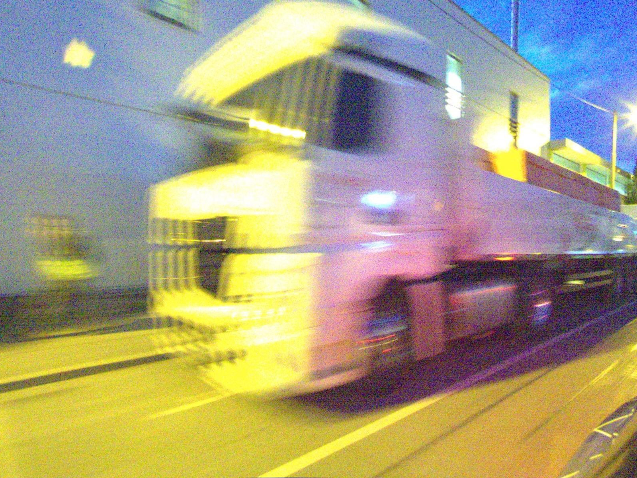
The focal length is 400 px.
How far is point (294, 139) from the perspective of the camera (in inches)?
122

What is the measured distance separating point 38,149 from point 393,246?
277 inches

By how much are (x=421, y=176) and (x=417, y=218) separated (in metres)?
0.43

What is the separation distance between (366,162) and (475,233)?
1.98 meters

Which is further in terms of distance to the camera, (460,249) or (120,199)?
(120,199)

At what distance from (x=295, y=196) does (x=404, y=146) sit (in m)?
1.42

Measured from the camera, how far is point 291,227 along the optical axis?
3195 mm

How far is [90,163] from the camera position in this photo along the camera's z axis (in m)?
7.74

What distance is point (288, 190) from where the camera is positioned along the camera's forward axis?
3122mm

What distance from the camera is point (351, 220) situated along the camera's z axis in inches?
139

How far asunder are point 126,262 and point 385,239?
21.5ft

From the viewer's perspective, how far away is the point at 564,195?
7173 millimetres

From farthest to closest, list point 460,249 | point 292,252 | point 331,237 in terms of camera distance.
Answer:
point 460,249
point 331,237
point 292,252

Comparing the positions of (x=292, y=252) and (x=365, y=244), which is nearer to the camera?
(x=292, y=252)

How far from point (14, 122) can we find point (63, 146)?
2.83ft

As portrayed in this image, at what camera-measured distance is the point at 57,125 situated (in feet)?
24.1

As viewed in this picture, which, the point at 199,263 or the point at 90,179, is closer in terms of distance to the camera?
the point at 199,263

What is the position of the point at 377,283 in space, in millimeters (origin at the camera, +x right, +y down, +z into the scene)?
(707, 514, 4890)

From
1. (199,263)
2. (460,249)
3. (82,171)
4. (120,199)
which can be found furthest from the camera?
(120,199)

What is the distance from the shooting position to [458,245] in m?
4.97

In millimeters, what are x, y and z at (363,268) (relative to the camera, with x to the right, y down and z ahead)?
(397, 250, 3572)

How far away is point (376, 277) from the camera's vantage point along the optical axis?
4325 millimetres

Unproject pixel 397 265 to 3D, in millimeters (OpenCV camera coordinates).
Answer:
(759, 243, 3898)
